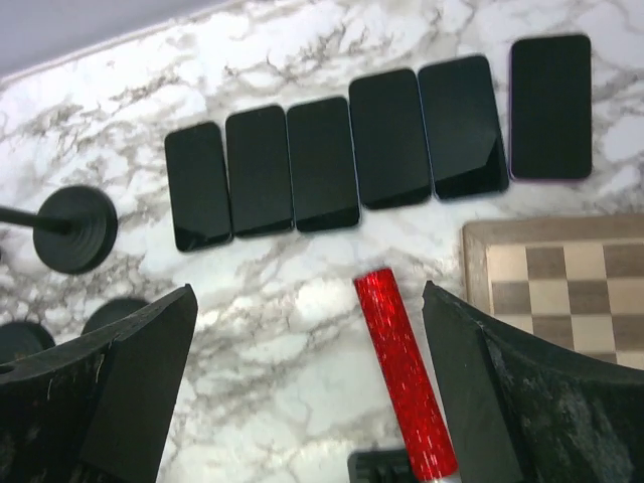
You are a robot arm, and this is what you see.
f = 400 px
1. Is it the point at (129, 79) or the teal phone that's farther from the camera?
Not in frame.
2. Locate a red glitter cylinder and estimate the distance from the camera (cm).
(403, 373), 34.7 centimetres
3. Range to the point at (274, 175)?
43.1 centimetres.
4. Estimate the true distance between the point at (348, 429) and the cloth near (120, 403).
No cloth in this image.
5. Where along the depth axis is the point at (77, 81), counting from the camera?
52.1 centimetres.
